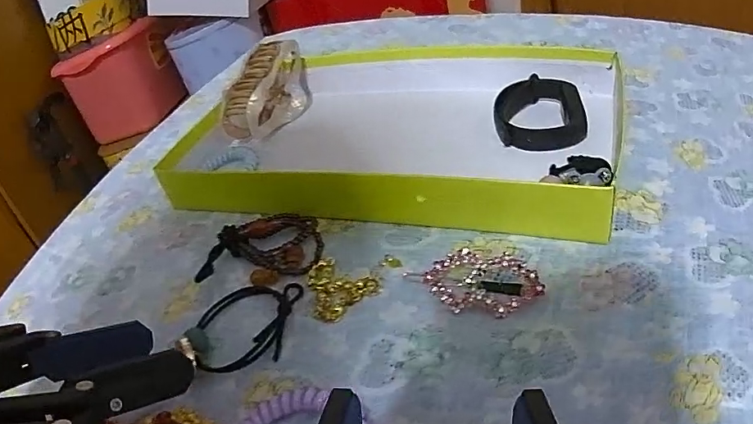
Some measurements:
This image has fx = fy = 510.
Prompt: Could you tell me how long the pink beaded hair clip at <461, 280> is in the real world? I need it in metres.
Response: Estimated 0.060 metres.

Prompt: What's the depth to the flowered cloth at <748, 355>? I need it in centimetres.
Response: I'd estimate 17.1 centimetres.

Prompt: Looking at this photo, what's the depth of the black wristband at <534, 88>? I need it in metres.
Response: Looks like 0.306 metres.

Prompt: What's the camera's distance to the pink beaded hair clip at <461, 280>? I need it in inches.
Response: It's 8.8 inches away.

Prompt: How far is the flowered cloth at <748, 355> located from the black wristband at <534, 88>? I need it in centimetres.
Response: ~21.2 centimetres

